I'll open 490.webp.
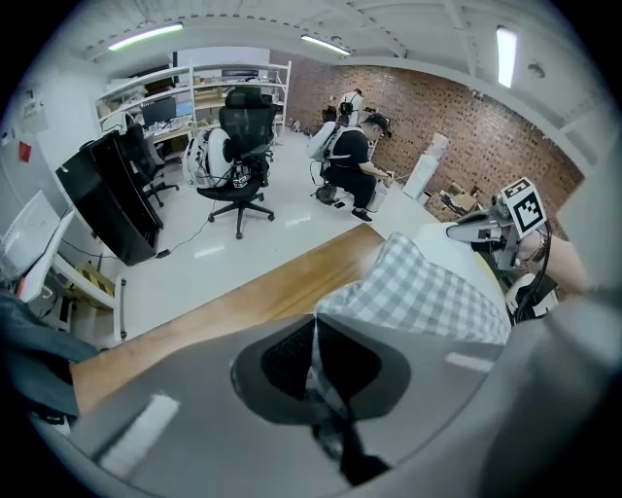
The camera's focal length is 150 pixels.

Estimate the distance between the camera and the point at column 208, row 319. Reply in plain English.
The camera is 0.23 m from the point at column 208, row 319.
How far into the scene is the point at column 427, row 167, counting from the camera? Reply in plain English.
2.05 m or so.
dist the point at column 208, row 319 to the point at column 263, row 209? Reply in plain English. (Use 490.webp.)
It's about 1.28 m.
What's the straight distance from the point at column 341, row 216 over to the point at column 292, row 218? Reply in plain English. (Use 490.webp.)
About 0.57 m, straight-line.
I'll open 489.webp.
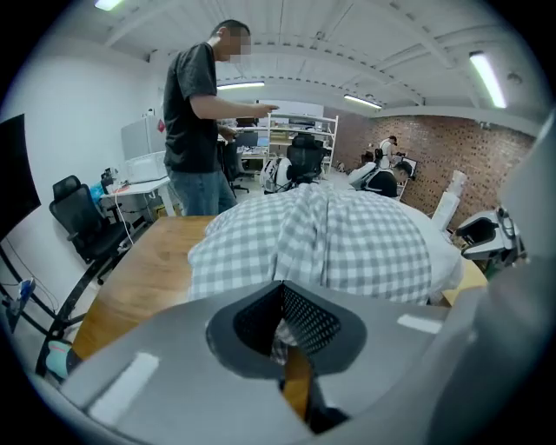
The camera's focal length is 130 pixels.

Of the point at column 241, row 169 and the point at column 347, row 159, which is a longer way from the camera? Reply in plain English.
The point at column 347, row 159 is the farther one.
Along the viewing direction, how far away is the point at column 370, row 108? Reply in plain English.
The point at column 370, row 108 sits about 3.16 m away.
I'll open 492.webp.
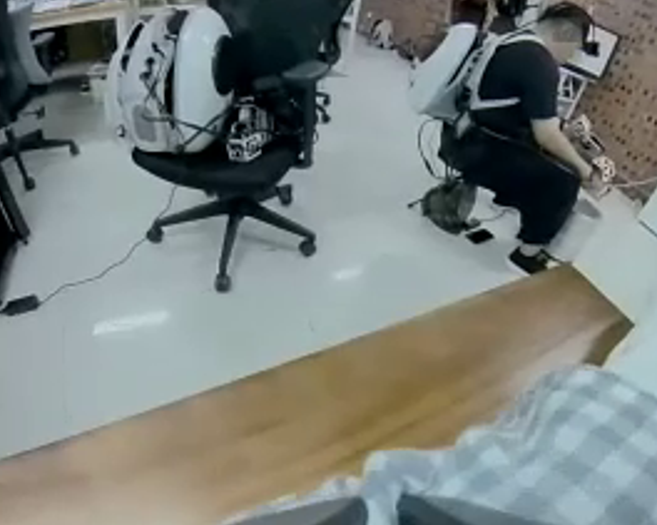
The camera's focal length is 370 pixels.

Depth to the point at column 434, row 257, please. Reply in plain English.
Roughly 1.60 m from the viewpoint.
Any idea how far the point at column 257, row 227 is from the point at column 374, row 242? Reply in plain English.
Estimated: 0.50 m.
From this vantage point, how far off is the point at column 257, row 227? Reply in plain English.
Estimated at 1.60 m.
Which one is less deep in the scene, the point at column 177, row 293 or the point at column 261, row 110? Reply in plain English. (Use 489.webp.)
The point at column 177, row 293, by the look of it.
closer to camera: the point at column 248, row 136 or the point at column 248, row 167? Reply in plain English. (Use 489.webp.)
The point at column 248, row 136 is closer to the camera.
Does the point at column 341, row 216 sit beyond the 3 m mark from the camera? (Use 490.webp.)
No
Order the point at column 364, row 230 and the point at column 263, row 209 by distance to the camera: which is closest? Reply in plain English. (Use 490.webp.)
The point at column 364, row 230 sits closer.
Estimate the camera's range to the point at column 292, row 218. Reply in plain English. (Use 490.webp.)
It's 1.50 m away.
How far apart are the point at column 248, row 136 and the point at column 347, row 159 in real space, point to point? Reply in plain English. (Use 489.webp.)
The distance is about 4.29 m.
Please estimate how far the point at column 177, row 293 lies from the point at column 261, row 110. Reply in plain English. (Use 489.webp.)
Just about 0.81 m.
